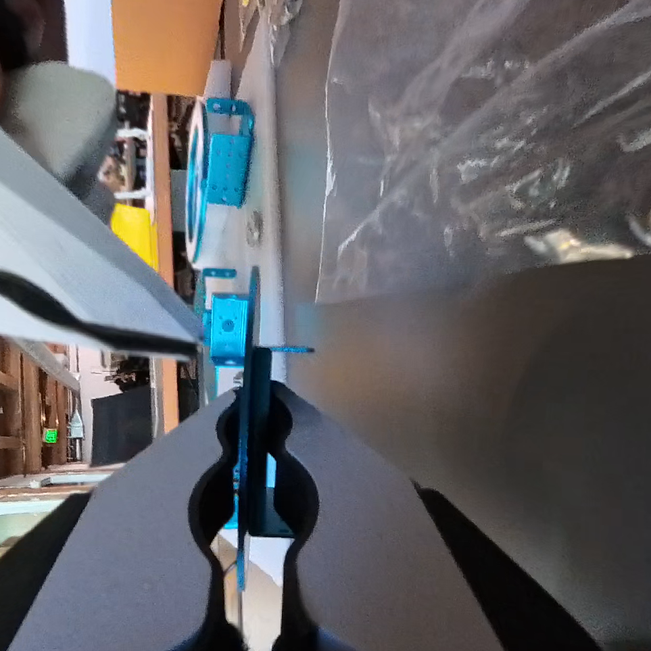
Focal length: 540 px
Give me the range from the camera to the surface at <612, 563>. Answer: 9.6 cm.
The surface at <463, 474> or the surface at <374, 254>: which one is nearer the camera? Answer: The surface at <463, 474>.
From where the camera stands, is the surface at <191, 238> or the surface at <81, 58> closer? Answer: The surface at <191, 238>.
